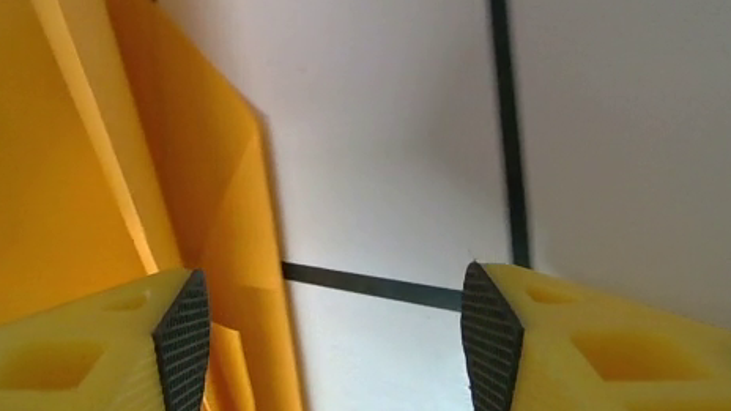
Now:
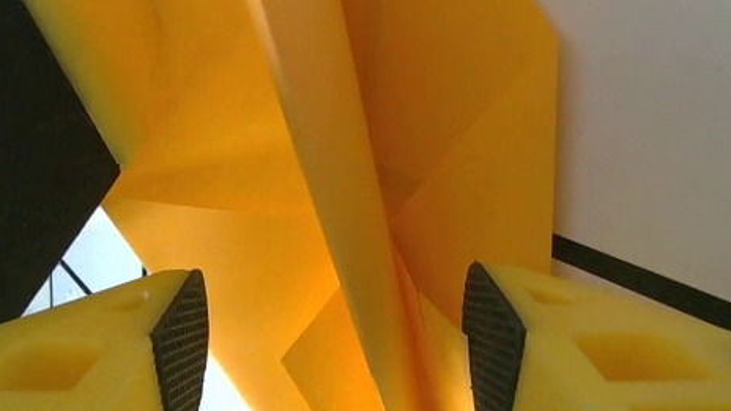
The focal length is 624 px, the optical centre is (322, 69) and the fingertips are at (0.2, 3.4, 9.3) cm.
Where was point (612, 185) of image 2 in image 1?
[305, 218]
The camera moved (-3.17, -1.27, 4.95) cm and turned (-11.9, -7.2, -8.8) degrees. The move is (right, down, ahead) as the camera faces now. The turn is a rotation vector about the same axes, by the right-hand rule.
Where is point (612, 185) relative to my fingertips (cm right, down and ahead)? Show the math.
In image 1: (305, 218)
Lens distortion: small
Without the rotation = (305, 218) rotated by (11.9, 7.2, 8.8) degrees = (371, 88)
Parallax in x = 371 - 612 = -241 px
Pixels from centre = 371 - 322 = 49 px
Depth = (focal length × move right - pixels from centre × move ahead) / parallax = (624 × (-3.17) - 49 × 4.95) / (-241) = (-1978.08 - 242.55) / (-241) = -2220.63 / (-241) = 9.2 cm
Right of the camera = (x - centre x) × depth / focal length = (612 - 322) × 9.2 / 624 = 4.3 cm
Down from the camera = (y - centre y) × depth / focal length = (185 - 69) × 9.2 / 624 = 1.7 cm
From the fingertips = (right, down, depth) - fingertips = (4.3, 1.7, 9.2) - (0.2, 3.4, 9.3) = (4.1, -1.7, -0.1) cm
Is that point where the fingertips would close? maybe
